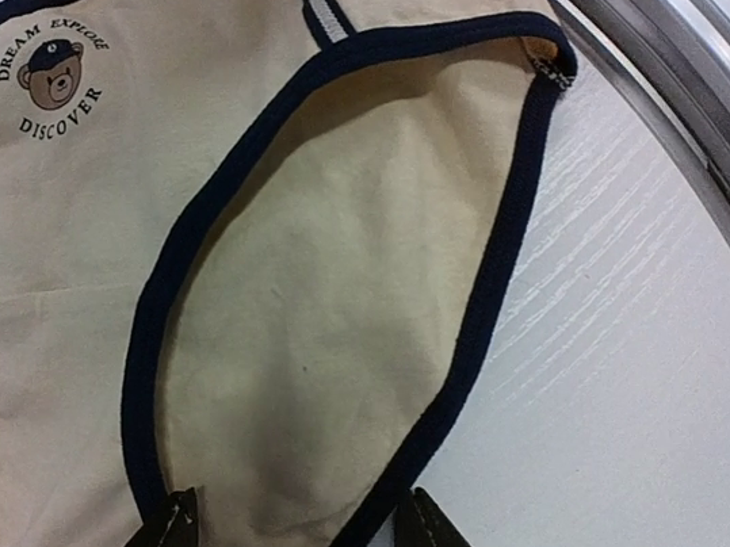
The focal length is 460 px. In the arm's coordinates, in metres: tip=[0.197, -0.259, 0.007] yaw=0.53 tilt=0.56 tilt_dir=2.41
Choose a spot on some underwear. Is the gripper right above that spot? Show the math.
Underwear: pixel (203, 207)
Going straight down, the gripper lands at: (298, 511)
Error right in the image ≈ -0.020 m
Error up in the image ≈ 0.069 m
Image right, in the arm's axes = (cos(yaw), sin(yaw)) = (cos(0.53), sin(0.53)) = (0.863, 0.506)
Image up, in the arm's axes = (-sin(yaw), cos(yaw)) = (-0.506, 0.863)
Move = error right × image right + error up × image up = -0.020 × (0.863, 0.506) + 0.069 × (-0.506, 0.863) = (-0.052, 0.049) m
Target = tip + move = (0.197, -0.259) + (-0.052, 0.049) = (0.145, -0.210) m
Length of the move = √((-0.052)² + 0.049²) = 0.071 m
Lined up (within 0.02 m)? 0.071 ≥ 0.02, so no
